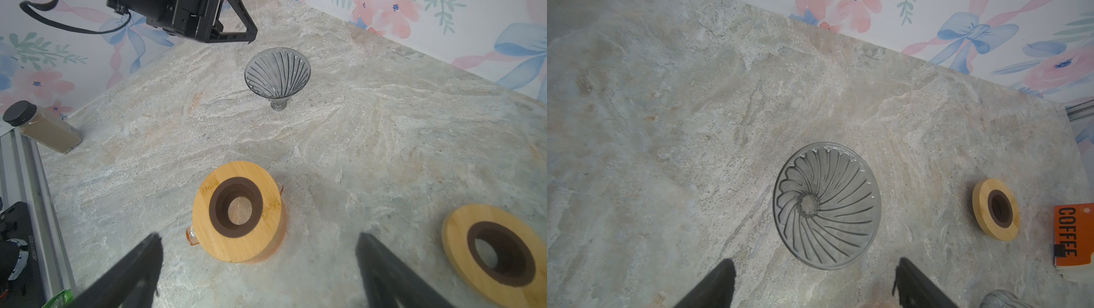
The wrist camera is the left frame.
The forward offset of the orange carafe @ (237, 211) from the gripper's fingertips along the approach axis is 0.116 m.
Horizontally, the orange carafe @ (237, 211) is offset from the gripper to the left.
